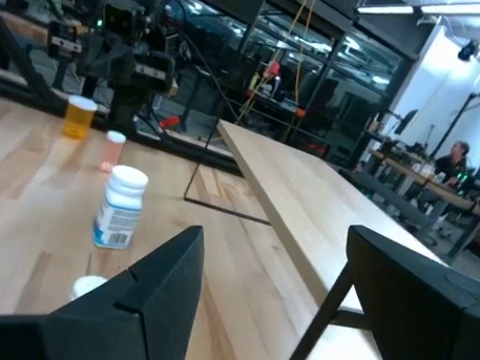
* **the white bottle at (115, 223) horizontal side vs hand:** Left.
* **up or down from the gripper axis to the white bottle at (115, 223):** Down.
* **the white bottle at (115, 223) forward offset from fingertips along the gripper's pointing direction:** 23.0 centimetres.
